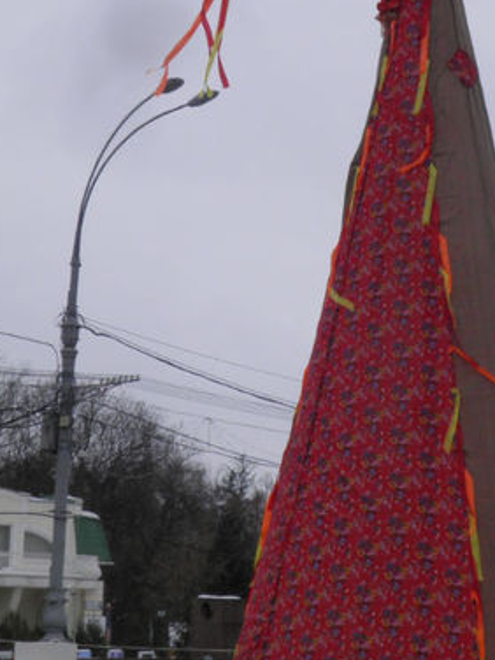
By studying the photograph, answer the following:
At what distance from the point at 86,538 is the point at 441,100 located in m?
43.7

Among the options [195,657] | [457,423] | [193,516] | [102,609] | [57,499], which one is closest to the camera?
[457,423]

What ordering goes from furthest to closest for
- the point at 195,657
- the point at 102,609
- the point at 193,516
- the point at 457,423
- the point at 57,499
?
the point at 193,516
the point at 102,609
the point at 195,657
the point at 57,499
the point at 457,423

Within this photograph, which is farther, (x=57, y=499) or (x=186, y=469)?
(x=186, y=469)

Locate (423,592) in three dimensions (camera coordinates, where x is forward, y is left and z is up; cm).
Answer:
(852, -91, -135)

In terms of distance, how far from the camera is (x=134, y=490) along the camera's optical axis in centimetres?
6434

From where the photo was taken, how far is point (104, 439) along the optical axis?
65118 millimetres

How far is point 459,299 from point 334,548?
1509 millimetres

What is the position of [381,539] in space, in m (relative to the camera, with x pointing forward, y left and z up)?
(8.66, -0.71, -1.10)

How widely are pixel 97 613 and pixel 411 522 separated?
150 feet

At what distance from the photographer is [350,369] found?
9.10m

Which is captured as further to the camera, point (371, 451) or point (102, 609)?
point (102, 609)

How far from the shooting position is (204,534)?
6367 centimetres

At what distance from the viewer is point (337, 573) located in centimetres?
872

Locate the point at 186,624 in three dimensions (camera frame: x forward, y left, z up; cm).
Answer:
(5604, 198, -981)

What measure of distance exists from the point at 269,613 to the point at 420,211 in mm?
2353

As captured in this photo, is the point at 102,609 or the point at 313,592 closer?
the point at 313,592

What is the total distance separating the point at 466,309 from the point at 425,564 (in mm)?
1409

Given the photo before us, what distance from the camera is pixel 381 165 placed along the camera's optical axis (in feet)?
30.7

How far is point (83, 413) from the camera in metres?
60.0

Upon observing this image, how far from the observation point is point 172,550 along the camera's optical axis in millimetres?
61484

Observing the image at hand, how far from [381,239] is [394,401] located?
0.96 m

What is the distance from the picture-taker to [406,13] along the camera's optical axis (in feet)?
31.3
